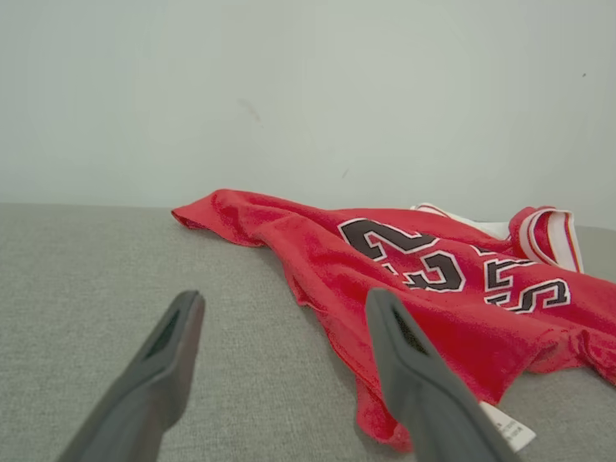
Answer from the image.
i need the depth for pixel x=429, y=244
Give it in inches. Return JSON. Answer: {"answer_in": 14.2}
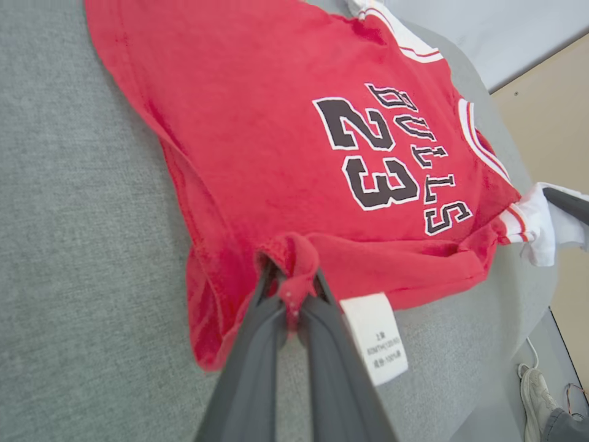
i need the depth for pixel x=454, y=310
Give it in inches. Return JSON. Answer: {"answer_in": 9.8}
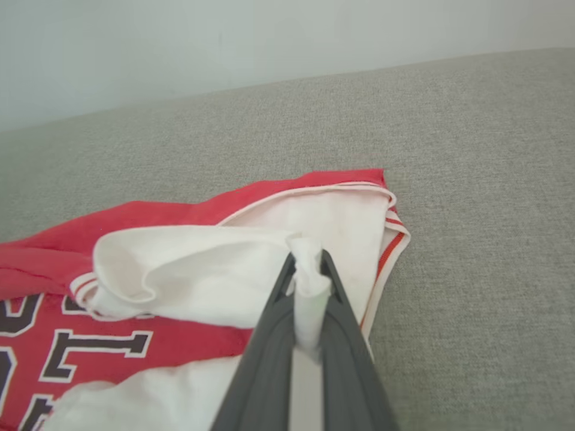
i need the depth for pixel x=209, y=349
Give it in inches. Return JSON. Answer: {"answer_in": 5.5}
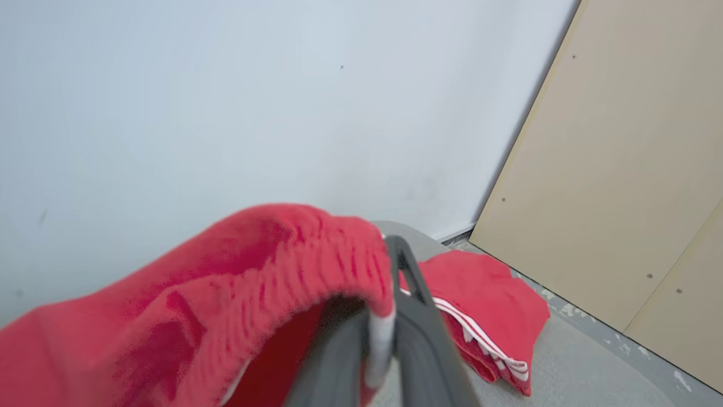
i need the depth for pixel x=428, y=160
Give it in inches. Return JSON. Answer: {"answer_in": 36.5}
